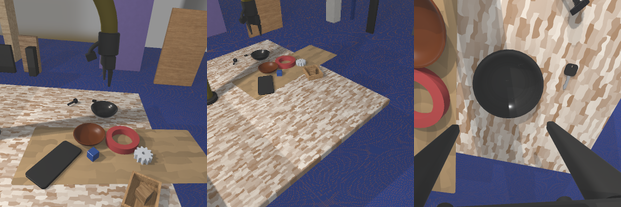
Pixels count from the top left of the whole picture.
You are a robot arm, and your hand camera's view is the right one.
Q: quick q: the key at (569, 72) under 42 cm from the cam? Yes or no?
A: yes
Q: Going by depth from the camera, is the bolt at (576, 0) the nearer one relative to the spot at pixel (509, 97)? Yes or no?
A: yes
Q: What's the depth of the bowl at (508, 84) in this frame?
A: 23.4 cm
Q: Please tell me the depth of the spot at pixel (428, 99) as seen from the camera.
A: 24.2 cm
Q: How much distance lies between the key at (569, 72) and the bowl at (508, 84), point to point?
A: 10.8 cm
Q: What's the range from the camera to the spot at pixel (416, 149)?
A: 28.8 cm
